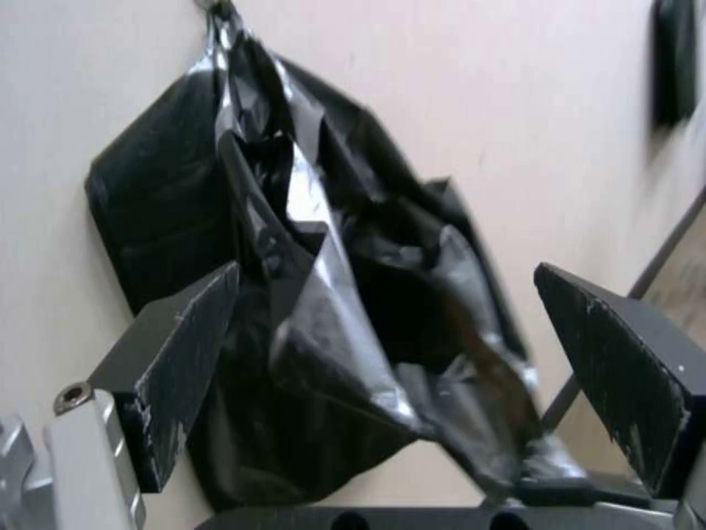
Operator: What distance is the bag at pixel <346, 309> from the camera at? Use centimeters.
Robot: ~20.4 cm.
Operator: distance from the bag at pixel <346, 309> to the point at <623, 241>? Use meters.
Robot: ~1.190 m.
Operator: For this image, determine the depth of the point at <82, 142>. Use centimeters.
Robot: ~30.7 cm.
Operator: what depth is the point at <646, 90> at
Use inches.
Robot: ~41.2 in.
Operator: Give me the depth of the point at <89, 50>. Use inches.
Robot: ~12.0 in.
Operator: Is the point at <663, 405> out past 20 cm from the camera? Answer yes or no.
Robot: No.
